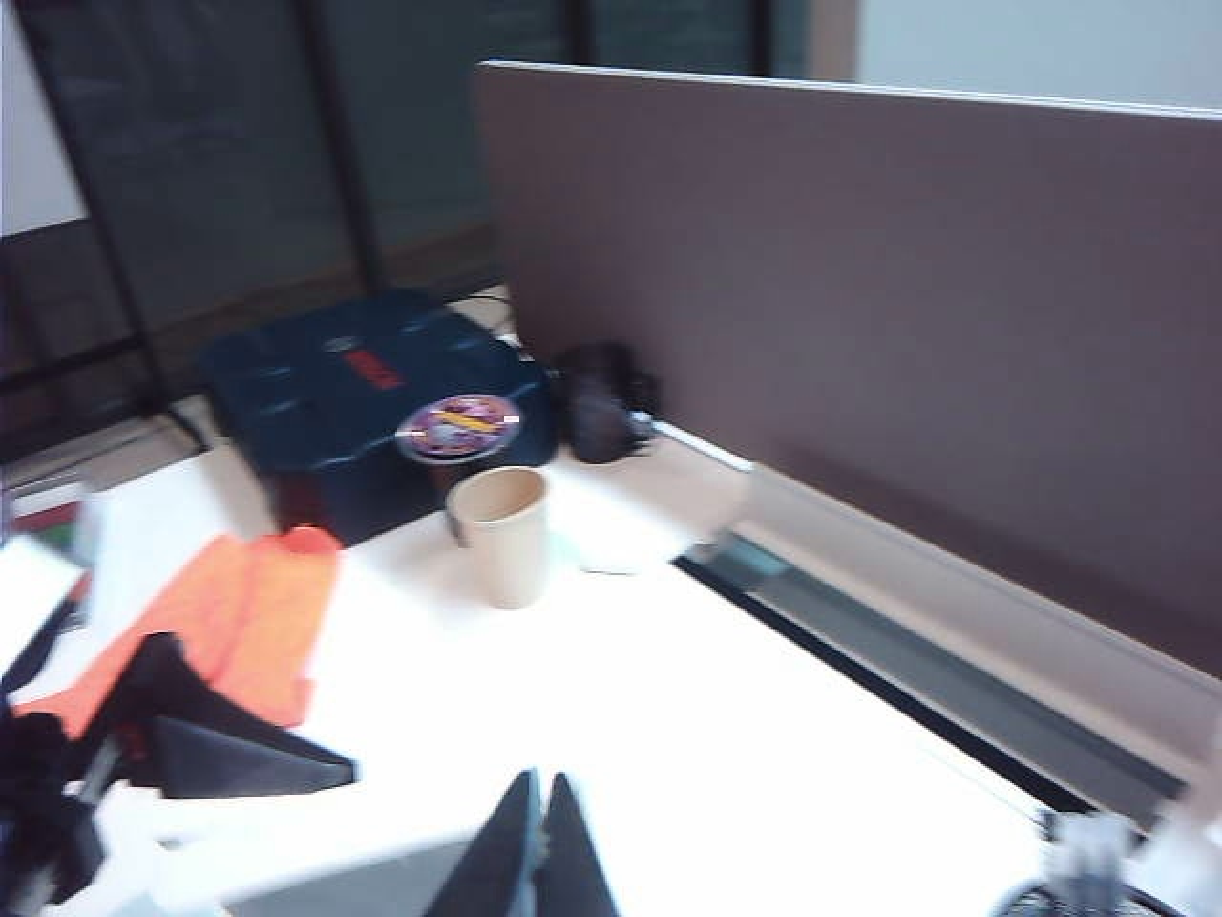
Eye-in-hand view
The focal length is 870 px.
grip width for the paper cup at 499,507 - 6.3 cm
